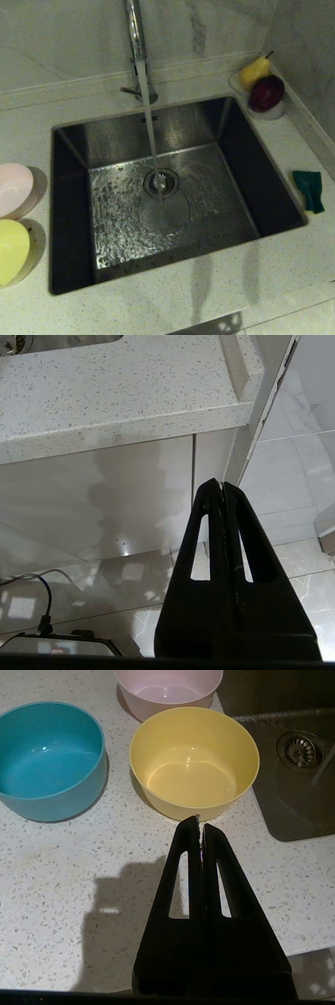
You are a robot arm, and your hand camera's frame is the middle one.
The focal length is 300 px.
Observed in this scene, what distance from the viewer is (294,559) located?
106.6 centimetres

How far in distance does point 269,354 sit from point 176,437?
0.129 metres

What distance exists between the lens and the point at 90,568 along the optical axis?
109.1 cm

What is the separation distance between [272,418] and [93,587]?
37.25 inches

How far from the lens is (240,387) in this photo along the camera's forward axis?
10.95 inches

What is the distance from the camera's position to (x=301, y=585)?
1043mm

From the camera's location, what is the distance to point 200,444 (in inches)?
14.29

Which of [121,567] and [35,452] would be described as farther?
[121,567]

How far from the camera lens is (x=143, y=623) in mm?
1058

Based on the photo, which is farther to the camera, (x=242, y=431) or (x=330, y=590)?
(x=330, y=590)

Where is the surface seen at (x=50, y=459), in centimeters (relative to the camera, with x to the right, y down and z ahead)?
(-12.5, -4.6, 33.4)

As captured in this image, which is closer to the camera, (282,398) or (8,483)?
(282,398)

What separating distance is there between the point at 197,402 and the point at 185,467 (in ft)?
0.448

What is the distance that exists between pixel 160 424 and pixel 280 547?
0.928m

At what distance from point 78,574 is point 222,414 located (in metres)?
0.937

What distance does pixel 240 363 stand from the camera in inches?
10.59

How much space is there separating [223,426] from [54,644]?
79.8 cm

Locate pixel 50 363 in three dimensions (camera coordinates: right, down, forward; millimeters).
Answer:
(-117, -141, 313)

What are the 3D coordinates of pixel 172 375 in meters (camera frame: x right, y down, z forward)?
(0.006, -0.128, 0.302)

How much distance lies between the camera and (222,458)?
408 millimetres

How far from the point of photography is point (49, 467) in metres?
0.353

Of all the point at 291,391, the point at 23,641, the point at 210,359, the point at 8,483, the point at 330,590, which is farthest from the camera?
the point at 330,590

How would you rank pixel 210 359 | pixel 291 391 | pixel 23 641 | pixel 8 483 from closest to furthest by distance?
pixel 291 391, pixel 210 359, pixel 8 483, pixel 23 641
